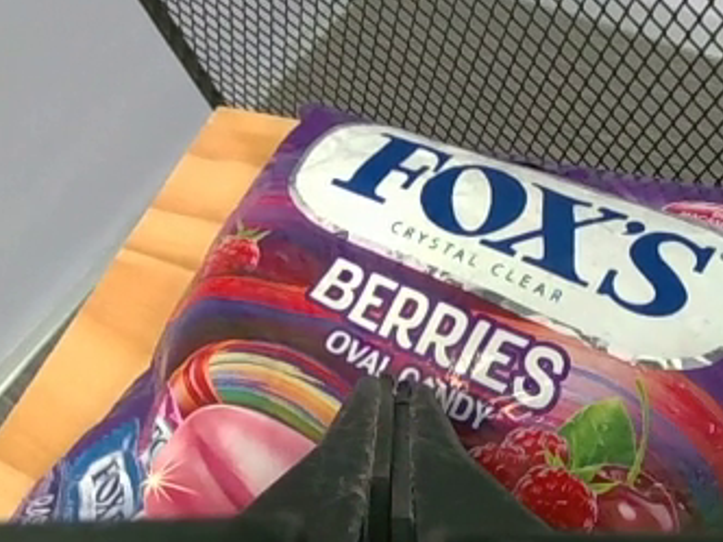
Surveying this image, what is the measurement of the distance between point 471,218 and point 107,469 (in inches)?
3.14

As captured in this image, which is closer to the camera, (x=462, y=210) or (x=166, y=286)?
(x=462, y=210)

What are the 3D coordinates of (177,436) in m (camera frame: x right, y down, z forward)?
(-0.032, 0.029, 0.149)

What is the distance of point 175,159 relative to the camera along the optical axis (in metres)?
0.548

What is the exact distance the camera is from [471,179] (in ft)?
0.555

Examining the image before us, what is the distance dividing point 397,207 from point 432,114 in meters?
0.296

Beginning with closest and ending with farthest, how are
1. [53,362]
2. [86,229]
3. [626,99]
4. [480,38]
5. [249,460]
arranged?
[249,460], [53,362], [626,99], [480,38], [86,229]

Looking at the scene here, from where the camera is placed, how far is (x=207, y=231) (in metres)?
0.223

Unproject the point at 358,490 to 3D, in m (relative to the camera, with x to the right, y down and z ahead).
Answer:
(0.000, 0.024, 0.092)

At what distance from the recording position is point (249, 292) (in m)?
0.162

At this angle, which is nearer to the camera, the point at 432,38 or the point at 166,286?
the point at 166,286

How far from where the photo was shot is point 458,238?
0.159 metres

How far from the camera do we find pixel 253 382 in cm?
15.1

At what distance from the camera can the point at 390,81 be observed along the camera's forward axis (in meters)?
0.474

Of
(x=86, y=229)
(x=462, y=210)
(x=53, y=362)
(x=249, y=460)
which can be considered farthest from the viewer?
(x=86, y=229)

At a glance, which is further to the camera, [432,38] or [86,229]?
[86,229]

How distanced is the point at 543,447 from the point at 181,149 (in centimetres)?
45.1

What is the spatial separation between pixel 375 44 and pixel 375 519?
1.444 feet

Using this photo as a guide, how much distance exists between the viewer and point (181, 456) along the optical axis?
0.478 ft

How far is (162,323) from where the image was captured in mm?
212

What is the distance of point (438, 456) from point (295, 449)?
0.044 meters

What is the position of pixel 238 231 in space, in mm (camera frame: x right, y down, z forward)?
(-24, -8, 173)
